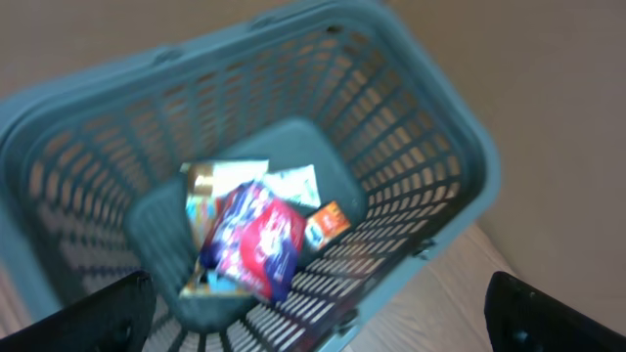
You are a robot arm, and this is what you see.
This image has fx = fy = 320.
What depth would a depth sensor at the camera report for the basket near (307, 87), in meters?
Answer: 0.508
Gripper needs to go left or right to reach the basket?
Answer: left
